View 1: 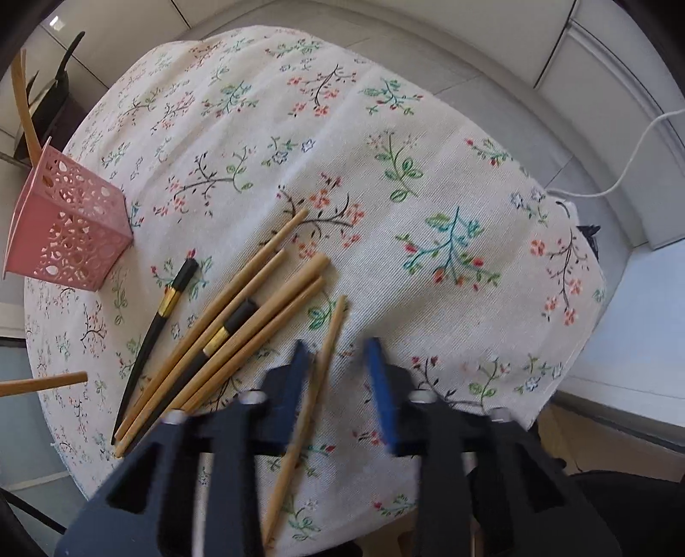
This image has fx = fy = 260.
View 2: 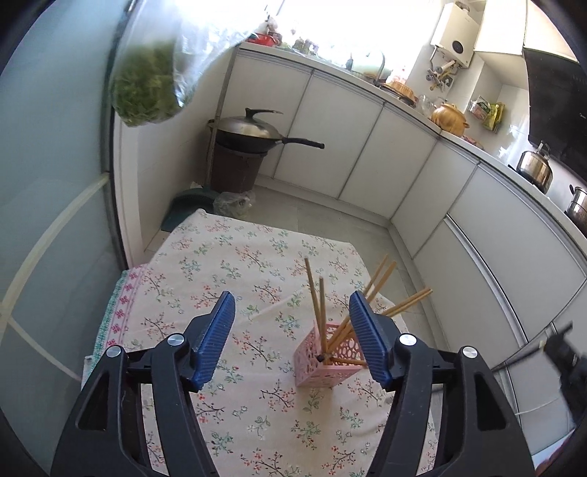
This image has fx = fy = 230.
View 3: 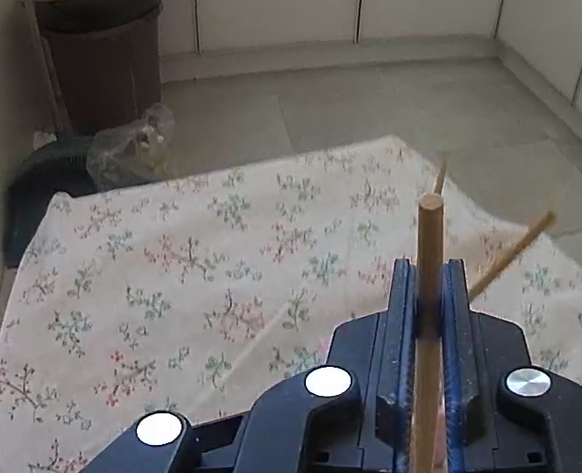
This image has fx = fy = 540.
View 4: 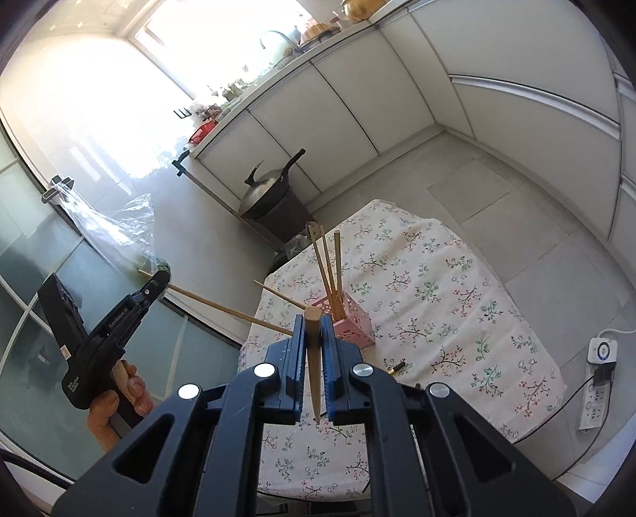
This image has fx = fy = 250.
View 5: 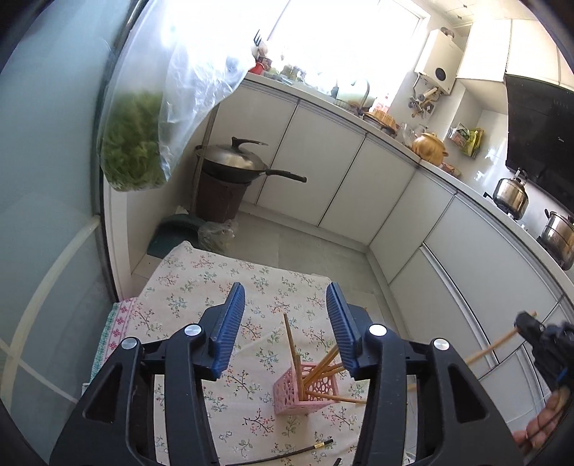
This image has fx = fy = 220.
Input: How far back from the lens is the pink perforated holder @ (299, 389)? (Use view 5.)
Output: 10.4 inches
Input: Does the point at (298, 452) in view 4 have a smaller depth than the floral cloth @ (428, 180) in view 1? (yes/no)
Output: No
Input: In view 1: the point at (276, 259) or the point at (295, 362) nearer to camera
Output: The point at (295, 362)
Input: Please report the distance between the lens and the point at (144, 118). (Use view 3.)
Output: 40.1 inches
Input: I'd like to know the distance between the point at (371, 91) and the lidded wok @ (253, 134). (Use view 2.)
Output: 25.6 inches
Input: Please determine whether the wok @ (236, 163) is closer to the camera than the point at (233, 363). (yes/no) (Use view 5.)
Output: No
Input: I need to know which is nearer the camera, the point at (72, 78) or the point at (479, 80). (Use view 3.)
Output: The point at (72, 78)
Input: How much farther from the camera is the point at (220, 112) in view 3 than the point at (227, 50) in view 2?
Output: 20.4 inches
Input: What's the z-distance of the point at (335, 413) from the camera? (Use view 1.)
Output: 4.7 inches
